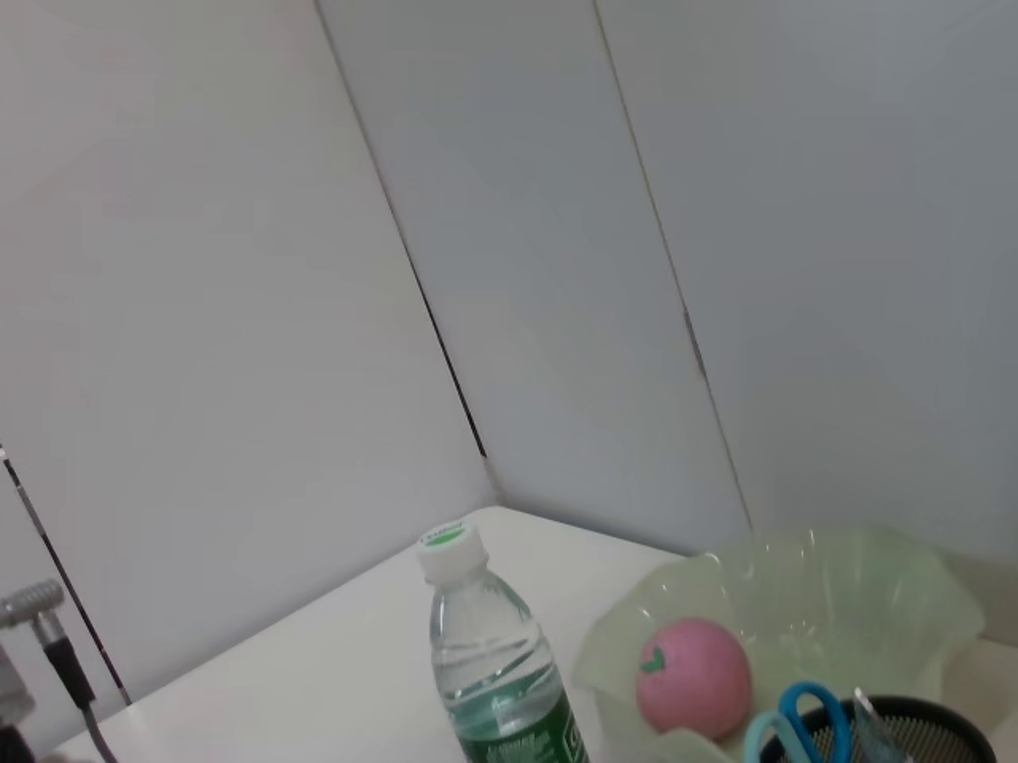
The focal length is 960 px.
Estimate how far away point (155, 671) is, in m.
0.870
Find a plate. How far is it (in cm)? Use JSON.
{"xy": [845, 595], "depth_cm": 58.2}
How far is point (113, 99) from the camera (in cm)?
82.0
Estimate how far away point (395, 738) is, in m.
0.652
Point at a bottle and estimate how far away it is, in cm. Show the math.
Pixel: (485, 668)
Edges: (433, 672), (544, 634)
Apparent size = sqrt((544 - 433)^2 + (672 - 634)^2) = 117 px
Physical size: about 5.8 cm
Distance = focal length * physical size / apparent size = 960 * 5.8 / 117 = 47.6 cm
